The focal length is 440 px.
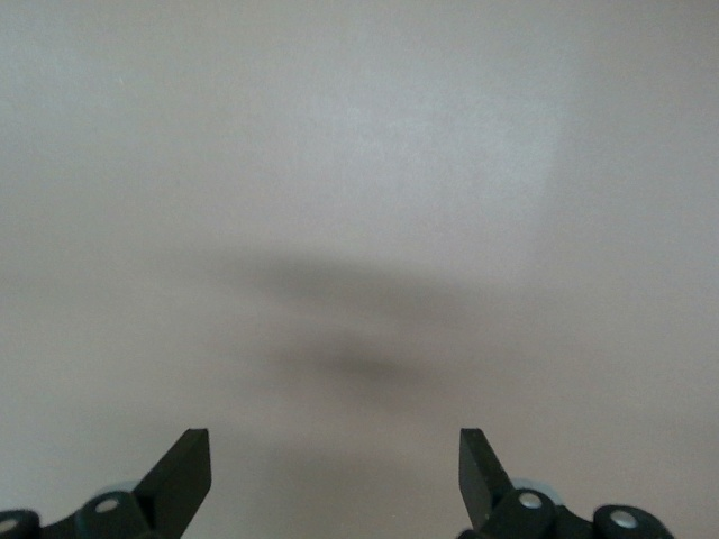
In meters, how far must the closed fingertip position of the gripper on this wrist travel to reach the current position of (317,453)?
0.286

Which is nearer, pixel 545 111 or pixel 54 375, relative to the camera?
pixel 545 111

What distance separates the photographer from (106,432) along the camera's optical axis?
436 mm

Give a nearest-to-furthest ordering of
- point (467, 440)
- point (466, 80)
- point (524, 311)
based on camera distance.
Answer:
point (467, 440) → point (466, 80) → point (524, 311)

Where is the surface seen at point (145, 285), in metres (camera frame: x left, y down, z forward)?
(0.205, 0.011, 0.409)

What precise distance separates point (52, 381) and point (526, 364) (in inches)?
18.18

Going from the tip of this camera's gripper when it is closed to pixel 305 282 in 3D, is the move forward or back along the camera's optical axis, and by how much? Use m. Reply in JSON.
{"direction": "forward", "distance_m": 0.234}

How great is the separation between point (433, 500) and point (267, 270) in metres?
0.276

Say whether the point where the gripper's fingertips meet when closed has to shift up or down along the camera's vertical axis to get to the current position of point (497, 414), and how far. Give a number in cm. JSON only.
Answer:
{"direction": "down", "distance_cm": 7.0}

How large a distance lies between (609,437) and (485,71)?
34.9 centimetres

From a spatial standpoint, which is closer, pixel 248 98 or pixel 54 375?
pixel 248 98

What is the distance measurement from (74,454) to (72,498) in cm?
5.0

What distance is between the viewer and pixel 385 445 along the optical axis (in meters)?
0.419

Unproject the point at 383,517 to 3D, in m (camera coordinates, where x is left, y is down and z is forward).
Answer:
(-0.021, 0.242, 0.431)

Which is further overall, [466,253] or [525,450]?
[525,450]

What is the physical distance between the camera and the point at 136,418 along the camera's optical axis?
431 mm

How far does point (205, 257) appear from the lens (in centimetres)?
40.1

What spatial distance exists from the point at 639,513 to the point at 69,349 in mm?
481

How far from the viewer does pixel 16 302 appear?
42.0 centimetres

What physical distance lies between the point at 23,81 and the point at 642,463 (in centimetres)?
66.4

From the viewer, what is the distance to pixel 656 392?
1.293 feet

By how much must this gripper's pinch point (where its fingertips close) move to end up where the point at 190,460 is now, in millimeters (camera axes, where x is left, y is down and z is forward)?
(43, -4, -30)

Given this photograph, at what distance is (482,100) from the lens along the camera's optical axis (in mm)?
363

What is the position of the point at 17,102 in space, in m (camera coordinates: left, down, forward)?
(0.310, -0.154, 0.388)

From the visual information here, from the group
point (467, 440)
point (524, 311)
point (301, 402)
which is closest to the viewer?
point (467, 440)

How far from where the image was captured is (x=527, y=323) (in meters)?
0.392

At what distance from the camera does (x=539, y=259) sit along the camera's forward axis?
0.382 m
